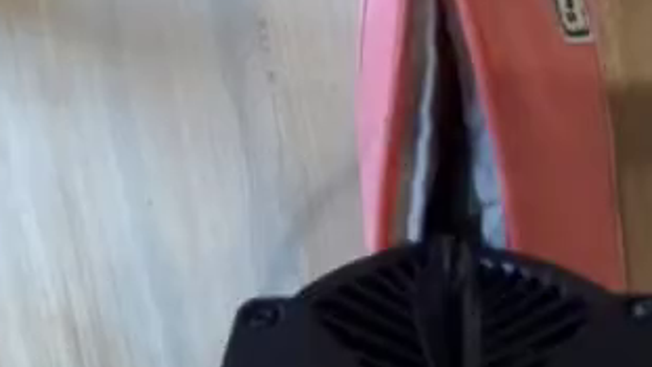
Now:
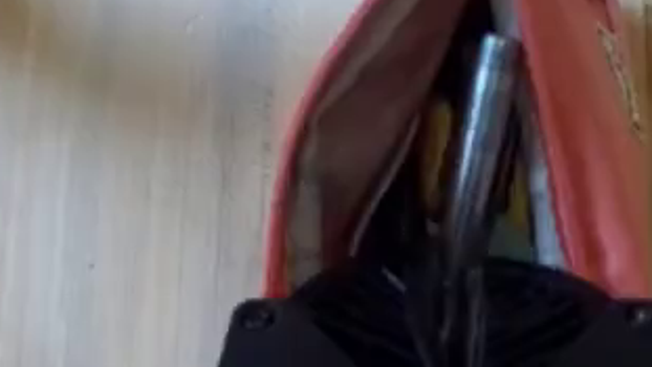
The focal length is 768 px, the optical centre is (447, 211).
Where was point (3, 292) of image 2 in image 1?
[86, 233]
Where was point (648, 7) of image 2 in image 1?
out of view
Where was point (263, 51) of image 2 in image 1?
out of view
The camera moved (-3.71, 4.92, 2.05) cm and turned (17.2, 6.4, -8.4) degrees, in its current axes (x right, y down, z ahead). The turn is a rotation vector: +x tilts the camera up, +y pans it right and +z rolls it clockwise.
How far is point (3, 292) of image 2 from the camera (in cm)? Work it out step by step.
Same point in image 1: (86, 233)
Lens distortion: small
Corrected for the turn = (86, 233) rotated by (-17.2, -6.4, 8.4) degrees = (-63, 414)
Disparity in y = 414 − 292 = 122 px
Pixels from centre = 414 − 211 = 203 px
Depth = (focal length × move down − pixels from centre × move ahead) / disparity = (768 × 4.92 − 203 × 2.05) / 122 = (3778.56 − 416.15) / 122 = 3362.41 / 122 = 27.6 cm
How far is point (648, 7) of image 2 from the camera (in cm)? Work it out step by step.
Same point in image 1: out of view, so can't triangulate
Estimated depth ≈ 28.6 cm
